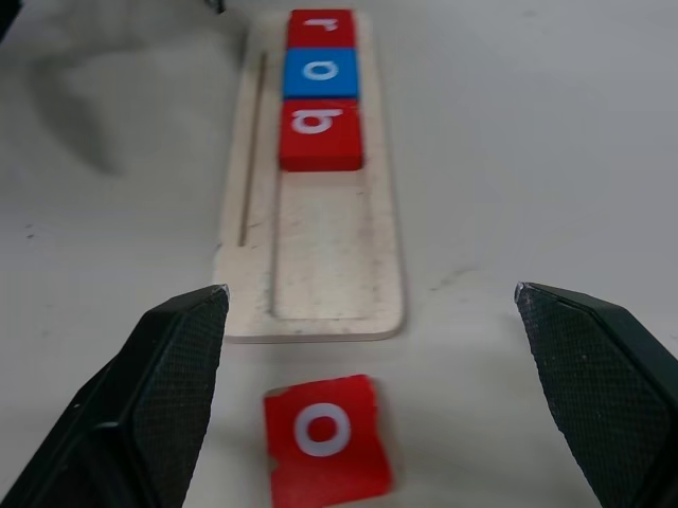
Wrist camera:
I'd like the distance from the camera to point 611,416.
~2.7 in.

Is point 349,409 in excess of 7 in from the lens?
No.

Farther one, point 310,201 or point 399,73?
Point 399,73.

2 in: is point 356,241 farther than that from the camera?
Yes.

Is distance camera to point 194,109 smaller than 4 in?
No.

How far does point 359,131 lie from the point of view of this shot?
~6.2 in.

